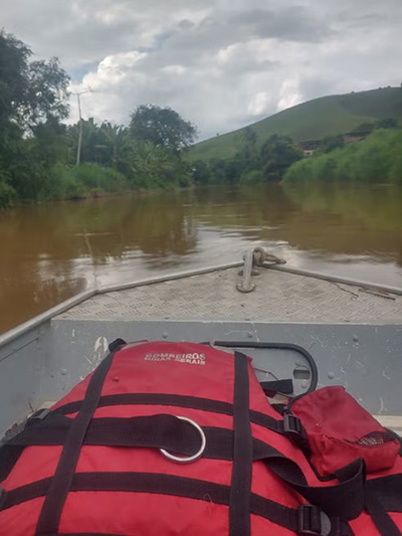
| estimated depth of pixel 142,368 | 107.0 cm |
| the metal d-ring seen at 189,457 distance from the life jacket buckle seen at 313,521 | 19.2 cm |
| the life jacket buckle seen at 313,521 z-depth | 103.9 cm |
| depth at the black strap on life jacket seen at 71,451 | 104.5 cm |
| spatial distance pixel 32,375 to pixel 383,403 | 52.2 cm |
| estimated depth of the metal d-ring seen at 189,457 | 104.3 cm |
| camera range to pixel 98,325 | 113.1 cm |
